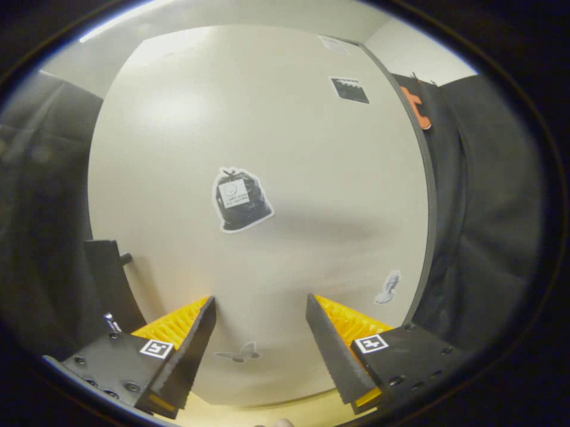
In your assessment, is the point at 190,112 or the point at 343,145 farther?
the point at 343,145

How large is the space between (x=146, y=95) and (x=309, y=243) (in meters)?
0.22

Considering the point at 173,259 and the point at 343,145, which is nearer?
the point at 173,259

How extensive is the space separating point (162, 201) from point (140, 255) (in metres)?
0.06

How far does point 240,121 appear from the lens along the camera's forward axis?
0.14 meters

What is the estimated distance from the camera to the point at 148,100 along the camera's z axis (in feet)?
0.39

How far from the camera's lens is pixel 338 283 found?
0.543ft

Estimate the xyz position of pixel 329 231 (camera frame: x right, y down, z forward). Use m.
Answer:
(0.037, 0.017, 0.160)

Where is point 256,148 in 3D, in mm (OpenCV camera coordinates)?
(-21, -59, 144)

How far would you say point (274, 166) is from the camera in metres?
0.15

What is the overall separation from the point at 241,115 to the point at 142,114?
9.5 centimetres

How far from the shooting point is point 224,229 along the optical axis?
141mm

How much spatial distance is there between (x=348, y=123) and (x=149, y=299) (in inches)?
10.33

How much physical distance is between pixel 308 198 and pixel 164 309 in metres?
0.17

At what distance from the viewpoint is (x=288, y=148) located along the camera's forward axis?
0.491 ft

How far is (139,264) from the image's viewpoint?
0.407 ft

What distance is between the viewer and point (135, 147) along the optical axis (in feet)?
0.39

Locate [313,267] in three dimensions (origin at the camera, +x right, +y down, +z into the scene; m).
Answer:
(0.025, 0.052, 0.159)

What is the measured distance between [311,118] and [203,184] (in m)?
0.11

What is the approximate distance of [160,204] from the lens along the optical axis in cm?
12.8
